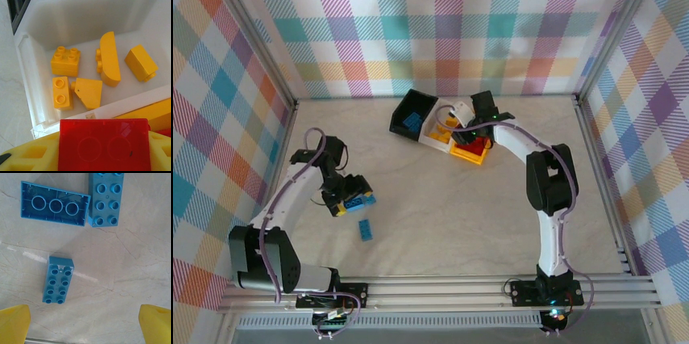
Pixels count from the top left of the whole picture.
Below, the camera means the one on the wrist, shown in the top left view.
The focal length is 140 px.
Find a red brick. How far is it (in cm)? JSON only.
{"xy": [104, 139], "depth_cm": 7.4}
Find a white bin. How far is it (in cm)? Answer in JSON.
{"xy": [29, 68], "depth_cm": 14.3}
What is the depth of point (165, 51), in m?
0.172
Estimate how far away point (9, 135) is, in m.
0.162
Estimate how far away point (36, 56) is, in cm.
14.7
